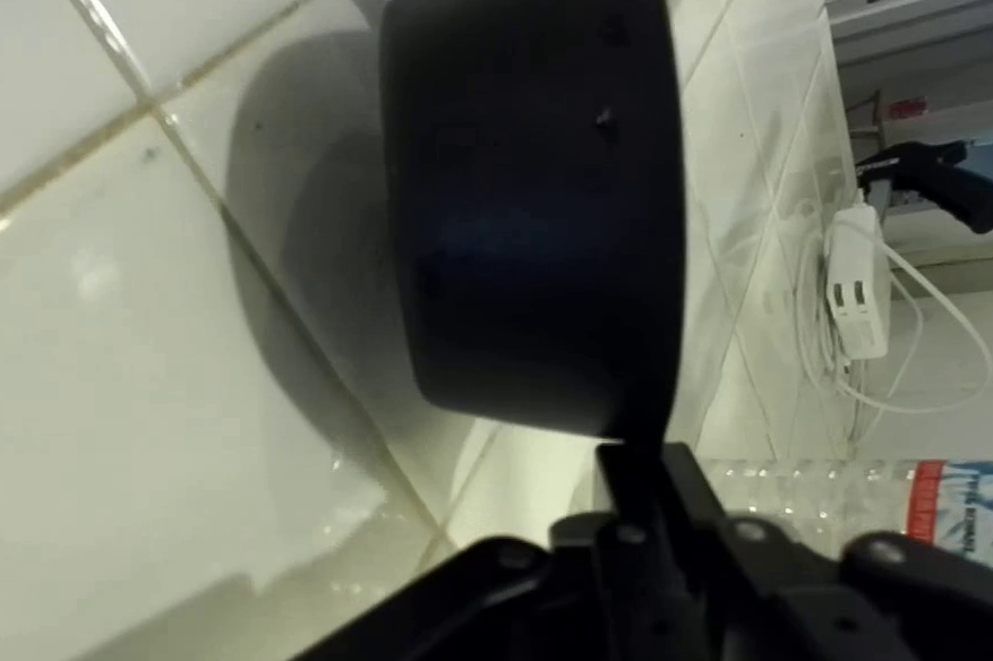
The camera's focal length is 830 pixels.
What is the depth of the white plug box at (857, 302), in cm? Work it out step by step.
Actual size ≈ 11.3 cm
Endpoints: (856, 359), (861, 204)
Apparent size = √((861 − 856)² + (359 − 204)²) = 155 px
Depth = focal length × actual size / apparent size = 830 × 11.3 / 155 = 60.5 cm
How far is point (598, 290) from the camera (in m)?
0.121
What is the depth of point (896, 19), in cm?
143.0
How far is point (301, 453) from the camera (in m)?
0.169
